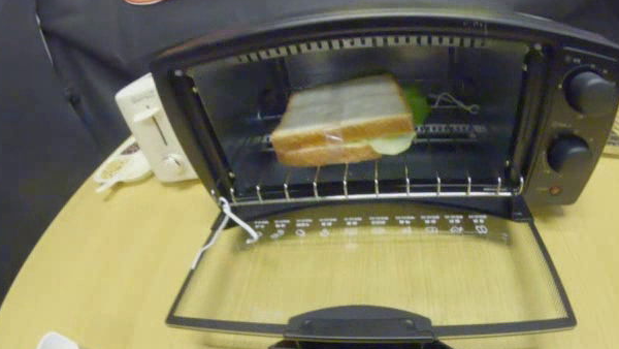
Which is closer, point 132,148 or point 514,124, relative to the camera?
point 514,124

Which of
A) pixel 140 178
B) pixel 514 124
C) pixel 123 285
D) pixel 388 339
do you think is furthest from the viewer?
pixel 140 178

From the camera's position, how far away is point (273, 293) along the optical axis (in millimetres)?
248

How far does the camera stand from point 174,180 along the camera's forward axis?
0.443m

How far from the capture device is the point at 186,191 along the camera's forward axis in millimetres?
434

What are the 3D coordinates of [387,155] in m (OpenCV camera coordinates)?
(0.057, -0.018, 0.245)

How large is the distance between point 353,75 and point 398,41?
0.135m

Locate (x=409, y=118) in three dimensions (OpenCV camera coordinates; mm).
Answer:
(70, -50, 233)

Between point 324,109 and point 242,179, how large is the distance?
0.346 feet

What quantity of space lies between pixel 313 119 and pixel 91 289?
32.0 cm

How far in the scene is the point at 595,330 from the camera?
0.157 metres

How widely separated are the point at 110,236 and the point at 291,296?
291 mm

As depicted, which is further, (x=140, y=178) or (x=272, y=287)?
(x=140, y=178)

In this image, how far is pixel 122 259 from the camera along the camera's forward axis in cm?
33.6

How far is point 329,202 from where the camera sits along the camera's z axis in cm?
28.6

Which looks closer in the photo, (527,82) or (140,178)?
(527,82)

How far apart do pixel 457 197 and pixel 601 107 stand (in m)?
0.151

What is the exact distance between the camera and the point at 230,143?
0.996ft

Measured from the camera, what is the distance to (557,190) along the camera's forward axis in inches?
9.20

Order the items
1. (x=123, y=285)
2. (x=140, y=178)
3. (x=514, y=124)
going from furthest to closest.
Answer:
(x=140, y=178)
(x=123, y=285)
(x=514, y=124)

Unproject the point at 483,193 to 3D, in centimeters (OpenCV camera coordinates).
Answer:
(13.9, 1.2, 24.4)

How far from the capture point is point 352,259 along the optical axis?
0.269 metres

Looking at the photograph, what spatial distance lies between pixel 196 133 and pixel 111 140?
0.659 m
